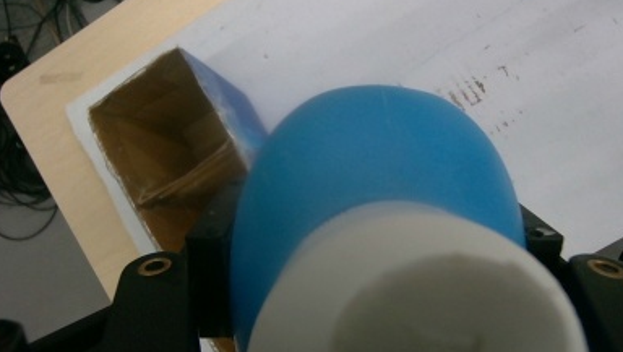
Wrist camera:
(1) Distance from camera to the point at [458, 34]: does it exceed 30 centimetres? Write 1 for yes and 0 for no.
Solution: 1
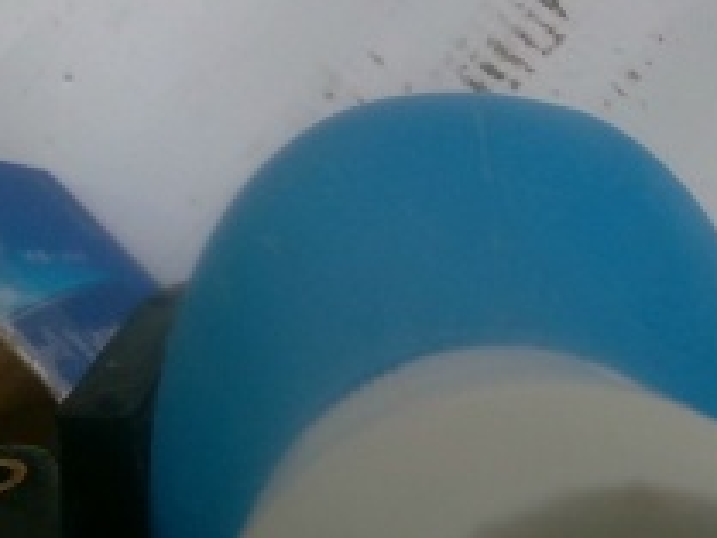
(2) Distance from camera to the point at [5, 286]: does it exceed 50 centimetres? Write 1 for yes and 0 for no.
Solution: 0
